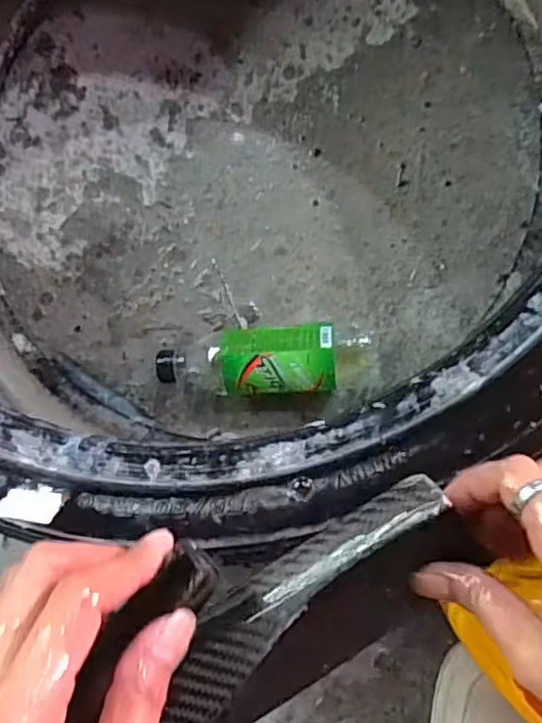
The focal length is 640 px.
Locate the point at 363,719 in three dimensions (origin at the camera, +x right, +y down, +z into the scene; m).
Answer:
(0.080, 0.309, 0.542)

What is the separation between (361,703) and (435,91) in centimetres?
54.6

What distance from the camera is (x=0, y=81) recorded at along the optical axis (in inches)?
24.87

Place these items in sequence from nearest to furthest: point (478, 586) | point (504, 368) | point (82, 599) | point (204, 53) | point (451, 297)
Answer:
point (82, 599), point (478, 586), point (504, 368), point (451, 297), point (204, 53)

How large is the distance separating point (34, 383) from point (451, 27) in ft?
1.638

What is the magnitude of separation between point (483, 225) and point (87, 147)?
37.6cm

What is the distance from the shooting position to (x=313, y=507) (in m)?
0.315

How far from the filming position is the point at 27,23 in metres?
0.631

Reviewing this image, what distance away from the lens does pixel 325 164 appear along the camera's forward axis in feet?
1.965

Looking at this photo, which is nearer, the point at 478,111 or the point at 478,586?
the point at 478,586

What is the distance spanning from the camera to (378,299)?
1.893 ft

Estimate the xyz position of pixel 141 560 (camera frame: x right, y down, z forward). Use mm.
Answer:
(-50, 78, 247)

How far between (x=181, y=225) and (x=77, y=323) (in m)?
0.135

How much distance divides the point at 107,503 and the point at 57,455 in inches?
1.56

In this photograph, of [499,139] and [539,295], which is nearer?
[539,295]

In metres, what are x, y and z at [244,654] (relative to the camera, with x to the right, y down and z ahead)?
(-0.011, 0.122, 0.262)

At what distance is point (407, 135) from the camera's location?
595 mm

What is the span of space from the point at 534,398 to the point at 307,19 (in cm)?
46.6

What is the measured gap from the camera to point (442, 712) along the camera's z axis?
51.3cm

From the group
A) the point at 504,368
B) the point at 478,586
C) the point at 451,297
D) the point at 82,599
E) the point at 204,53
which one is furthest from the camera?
the point at 204,53

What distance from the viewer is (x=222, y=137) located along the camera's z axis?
2.021ft

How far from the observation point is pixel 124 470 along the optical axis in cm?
33.6

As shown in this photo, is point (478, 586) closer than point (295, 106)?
Yes
